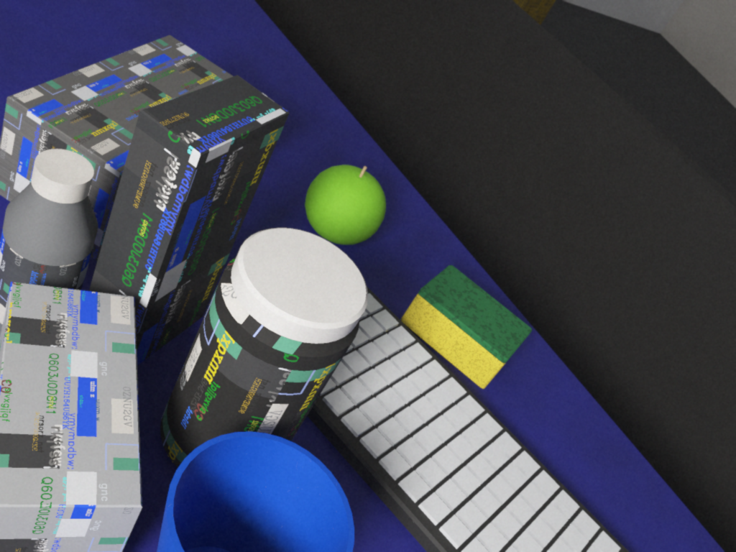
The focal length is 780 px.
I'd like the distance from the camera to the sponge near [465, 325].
about 614mm
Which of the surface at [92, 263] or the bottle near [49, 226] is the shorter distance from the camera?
the bottle near [49, 226]
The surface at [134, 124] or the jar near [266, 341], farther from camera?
the surface at [134, 124]
